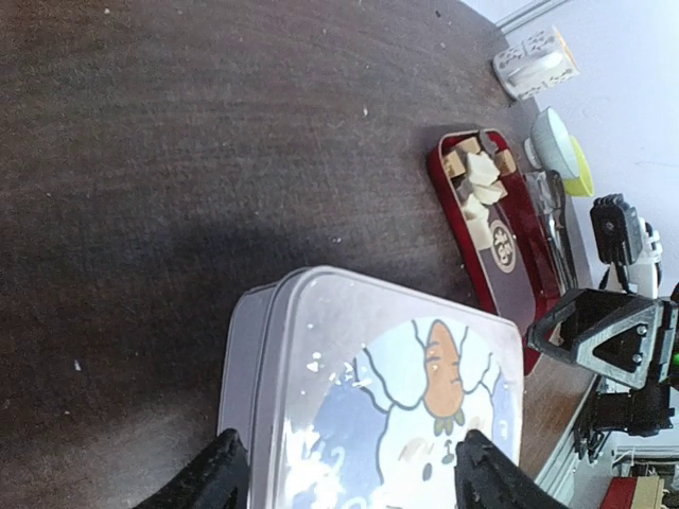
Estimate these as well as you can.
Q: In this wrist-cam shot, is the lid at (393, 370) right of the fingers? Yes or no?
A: yes
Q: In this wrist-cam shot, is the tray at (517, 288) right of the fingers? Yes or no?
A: yes
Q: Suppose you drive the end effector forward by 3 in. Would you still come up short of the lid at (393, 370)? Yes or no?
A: no
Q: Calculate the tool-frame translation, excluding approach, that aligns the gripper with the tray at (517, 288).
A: Shift 0.178 m to the right and 0.083 m down.
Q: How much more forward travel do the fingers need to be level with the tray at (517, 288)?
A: 0.252 m along the approach axis.
